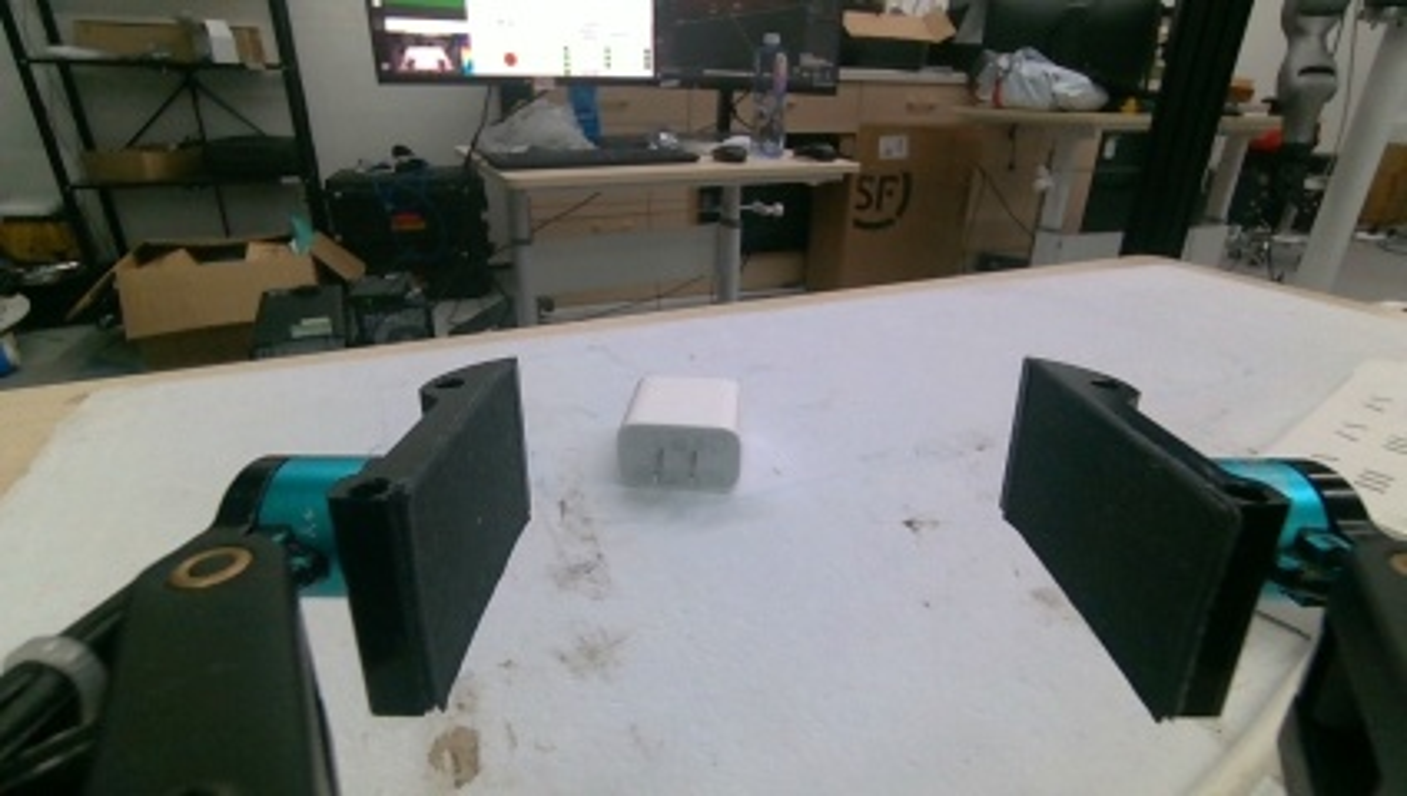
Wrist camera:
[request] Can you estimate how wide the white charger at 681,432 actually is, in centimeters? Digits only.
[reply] 4.5
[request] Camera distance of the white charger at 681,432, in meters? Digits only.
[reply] 0.267
